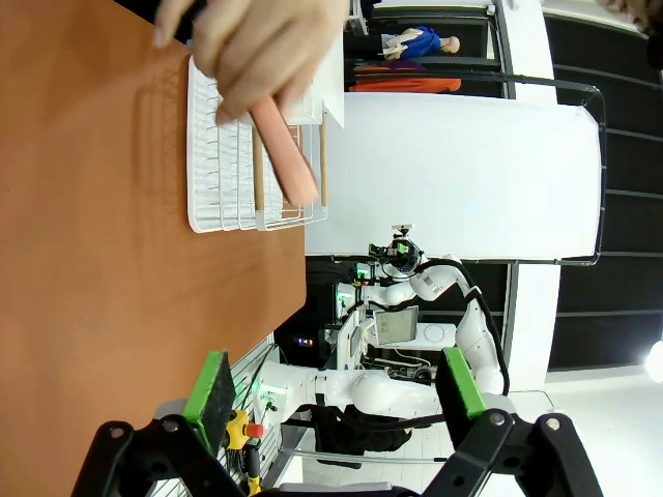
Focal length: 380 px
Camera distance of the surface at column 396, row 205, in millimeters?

1878 millimeters

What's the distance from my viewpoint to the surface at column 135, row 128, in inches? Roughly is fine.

17 inches

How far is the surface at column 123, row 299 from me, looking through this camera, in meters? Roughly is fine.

0.42 meters

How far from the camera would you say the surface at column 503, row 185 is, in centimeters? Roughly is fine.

179 centimeters

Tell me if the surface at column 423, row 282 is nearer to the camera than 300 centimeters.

Yep

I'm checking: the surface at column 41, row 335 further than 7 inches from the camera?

Yep

